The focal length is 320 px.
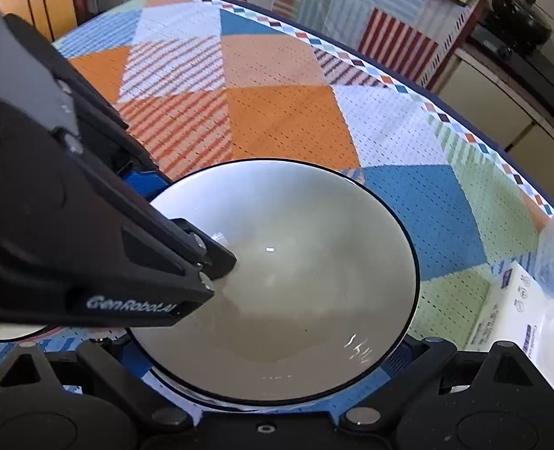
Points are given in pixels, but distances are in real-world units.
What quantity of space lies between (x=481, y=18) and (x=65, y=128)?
50.86 inches

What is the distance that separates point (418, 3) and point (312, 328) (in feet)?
3.591

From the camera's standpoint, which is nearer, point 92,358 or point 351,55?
point 92,358

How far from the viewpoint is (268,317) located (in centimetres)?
13.6

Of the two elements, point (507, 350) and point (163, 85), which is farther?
point (163, 85)

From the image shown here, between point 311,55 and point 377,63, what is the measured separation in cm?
9.8

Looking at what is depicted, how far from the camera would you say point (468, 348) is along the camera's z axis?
0.229 meters

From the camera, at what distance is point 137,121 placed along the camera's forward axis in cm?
30.0

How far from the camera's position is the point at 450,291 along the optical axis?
265 mm

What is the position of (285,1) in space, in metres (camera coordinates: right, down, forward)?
(0.040, -0.871, 1.057)

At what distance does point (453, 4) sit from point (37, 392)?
3.774ft

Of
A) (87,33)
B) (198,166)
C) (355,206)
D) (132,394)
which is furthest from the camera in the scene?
(87,33)

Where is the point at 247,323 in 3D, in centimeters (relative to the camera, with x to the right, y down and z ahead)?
(-1.2, 4.1, 13.2)

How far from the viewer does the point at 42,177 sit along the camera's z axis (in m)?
0.054

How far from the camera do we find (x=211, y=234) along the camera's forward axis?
148 millimetres

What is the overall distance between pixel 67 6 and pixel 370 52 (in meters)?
0.978

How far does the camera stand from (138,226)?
80 mm

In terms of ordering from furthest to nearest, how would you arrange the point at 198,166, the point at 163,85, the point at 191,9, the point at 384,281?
the point at 191,9, the point at 163,85, the point at 198,166, the point at 384,281

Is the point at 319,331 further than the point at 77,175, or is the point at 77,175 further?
the point at 319,331

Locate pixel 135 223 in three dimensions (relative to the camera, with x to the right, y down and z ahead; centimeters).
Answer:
(-3.6, -0.1, 7.9)

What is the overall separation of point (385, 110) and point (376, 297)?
1.004 ft

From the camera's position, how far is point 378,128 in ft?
1.126

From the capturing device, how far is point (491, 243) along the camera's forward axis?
0.300m
